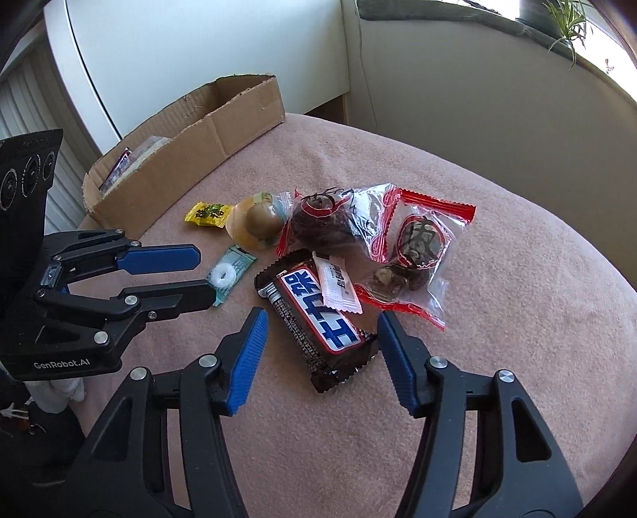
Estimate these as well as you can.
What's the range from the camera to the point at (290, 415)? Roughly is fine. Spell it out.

Eleven centimetres.

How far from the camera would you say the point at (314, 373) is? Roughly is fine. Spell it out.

Eleven centimetres.

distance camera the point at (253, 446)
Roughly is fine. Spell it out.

Ten centimetres.

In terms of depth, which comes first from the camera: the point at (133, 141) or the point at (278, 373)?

The point at (278, 373).

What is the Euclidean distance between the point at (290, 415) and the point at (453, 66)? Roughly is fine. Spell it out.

Sixty-six centimetres.

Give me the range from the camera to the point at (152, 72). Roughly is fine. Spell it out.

Twenty-five centimetres.

